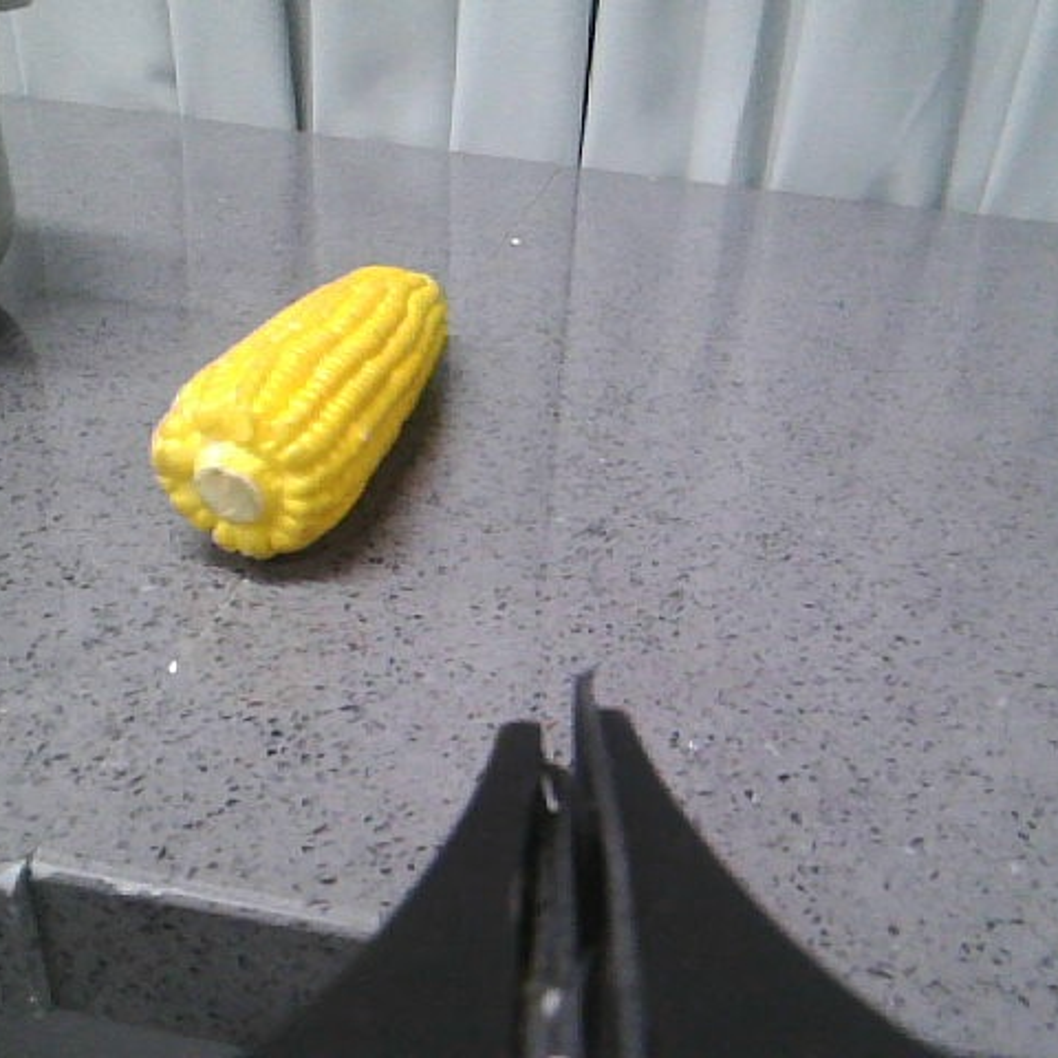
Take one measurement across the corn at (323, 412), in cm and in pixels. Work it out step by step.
True size ≈ 4.8 cm
Endpoints: (248, 337), (376, 465)
Size in pixels = √((376 − 248)² + (465 − 337)²) = 181 px
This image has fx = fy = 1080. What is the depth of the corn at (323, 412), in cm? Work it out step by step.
Distance = focal length × true size ÷ size in pixels = 1080 × 4.8 ÷ 181 = 28.6 cm
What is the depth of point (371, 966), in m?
0.07
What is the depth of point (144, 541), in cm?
28.8
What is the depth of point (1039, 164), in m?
0.69
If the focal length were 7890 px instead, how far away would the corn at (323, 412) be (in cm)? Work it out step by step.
Distance = focal length × true size ÷ size in pixels = 7890 × 4.8 ÷ 181 = 209.2 cm
